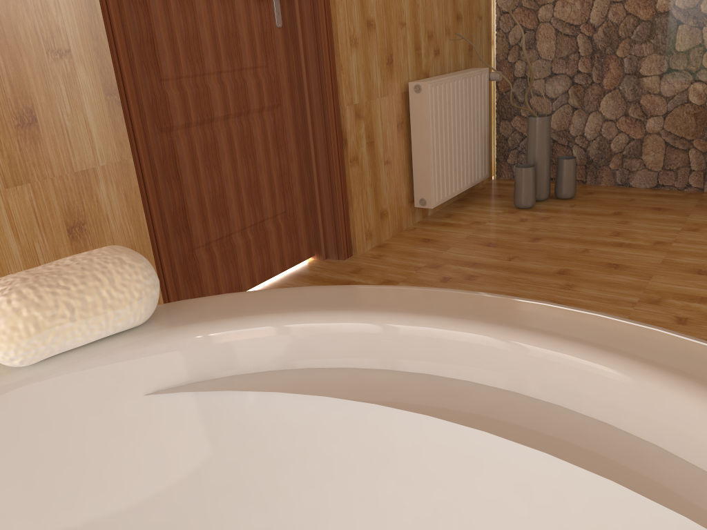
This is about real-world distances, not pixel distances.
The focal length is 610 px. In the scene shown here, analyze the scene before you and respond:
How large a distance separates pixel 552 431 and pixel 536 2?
11.1 feet

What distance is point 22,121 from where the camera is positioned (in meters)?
1.48

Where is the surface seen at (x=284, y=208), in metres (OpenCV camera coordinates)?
(-0.29, -0.23, 2.54)

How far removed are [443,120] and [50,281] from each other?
2.63 metres

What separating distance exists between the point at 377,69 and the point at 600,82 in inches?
54.7

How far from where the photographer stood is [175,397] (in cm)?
59

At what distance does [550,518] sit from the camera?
529 millimetres

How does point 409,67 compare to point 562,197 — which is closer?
point 409,67

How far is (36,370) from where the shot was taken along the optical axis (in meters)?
0.53

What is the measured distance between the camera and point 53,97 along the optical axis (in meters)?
1.54

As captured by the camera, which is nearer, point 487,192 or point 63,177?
point 63,177

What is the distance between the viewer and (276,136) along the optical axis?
244 cm

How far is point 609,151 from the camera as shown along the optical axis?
134 inches

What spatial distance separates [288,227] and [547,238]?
116 cm

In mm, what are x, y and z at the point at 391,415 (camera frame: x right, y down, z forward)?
(37, 144, 587)

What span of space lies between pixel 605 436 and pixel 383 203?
2.43m

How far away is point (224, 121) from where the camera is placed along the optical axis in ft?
7.27

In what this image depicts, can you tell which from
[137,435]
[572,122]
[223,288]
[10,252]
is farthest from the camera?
[572,122]

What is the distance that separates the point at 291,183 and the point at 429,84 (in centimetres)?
82

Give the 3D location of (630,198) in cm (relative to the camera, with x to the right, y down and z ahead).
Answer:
(146, -35, 322)

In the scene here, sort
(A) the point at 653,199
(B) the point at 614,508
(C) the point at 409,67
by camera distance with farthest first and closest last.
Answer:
(A) the point at 653,199, (C) the point at 409,67, (B) the point at 614,508

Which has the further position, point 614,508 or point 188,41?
point 188,41

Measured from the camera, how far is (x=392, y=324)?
567mm
